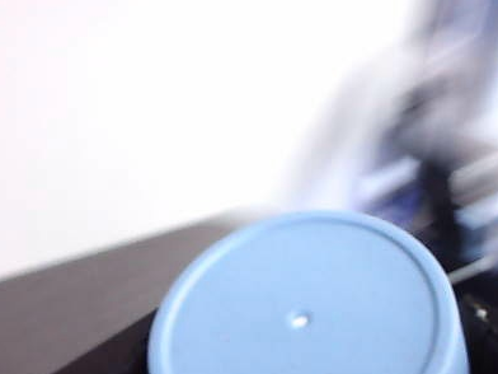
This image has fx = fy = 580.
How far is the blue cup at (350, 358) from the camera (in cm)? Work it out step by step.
True size ≈ 5.4 cm
Endpoints: (149, 358), (465, 358)
Size in the image = 465 - 149 = 316 px
Distance from the camera = focal length · true size / size in the image = 580 · 5.4 / 316 = 9.9 cm
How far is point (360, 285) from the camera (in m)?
0.105
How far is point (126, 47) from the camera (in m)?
0.778
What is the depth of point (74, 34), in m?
0.711
